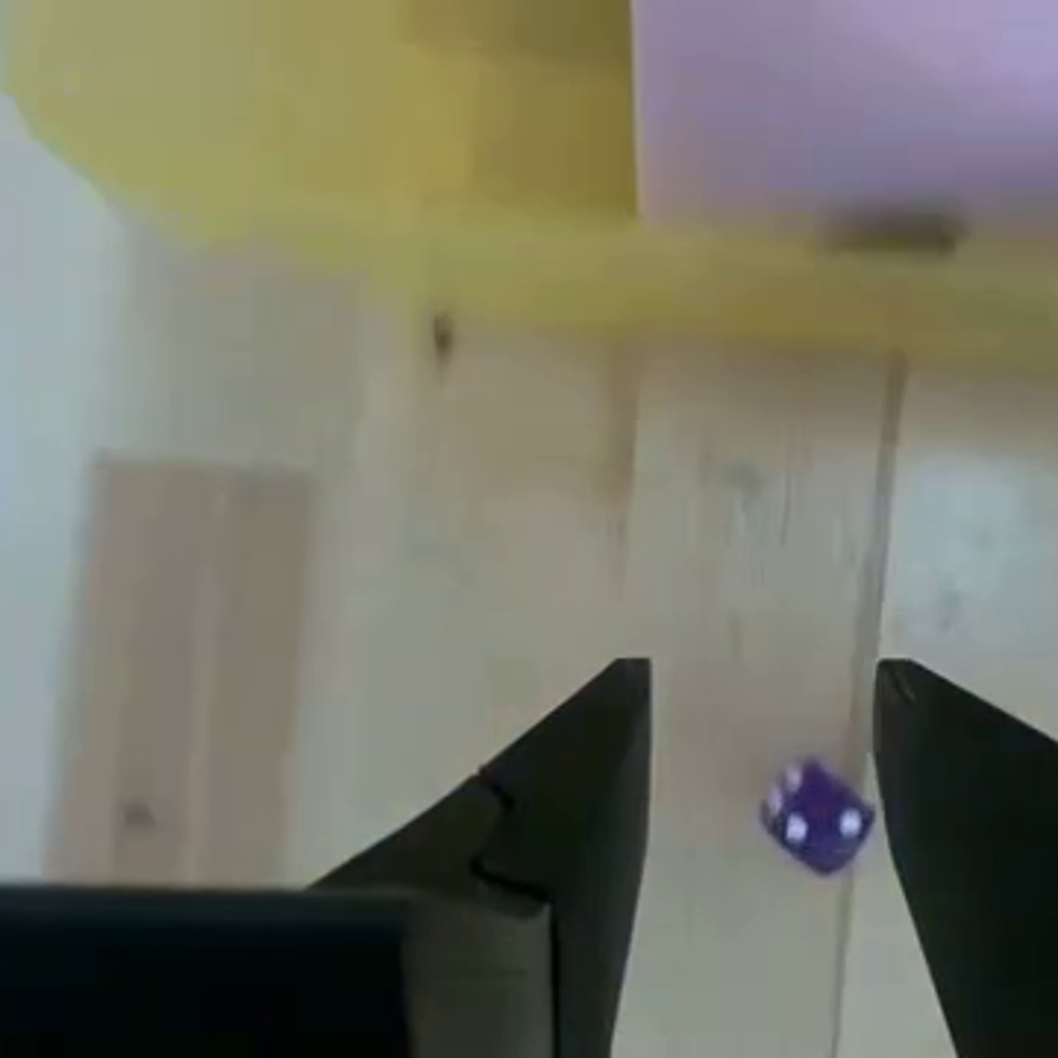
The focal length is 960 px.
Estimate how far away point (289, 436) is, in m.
0.159
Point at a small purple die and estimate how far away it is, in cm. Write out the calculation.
Position in the image: (821, 818)
Edges: (776, 785), (856, 849)
Apparent size = √((856 - 776)² + (849 - 785)²) = 102 px
Real size ≈ 1.5 cm
Distance = focal length × real size / apparent size = 960 × 1.5 / 102 = 14.1 cm
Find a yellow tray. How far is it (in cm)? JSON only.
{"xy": [395, 133], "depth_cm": 16.1}
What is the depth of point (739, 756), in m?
0.159
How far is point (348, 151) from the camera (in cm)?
16.1
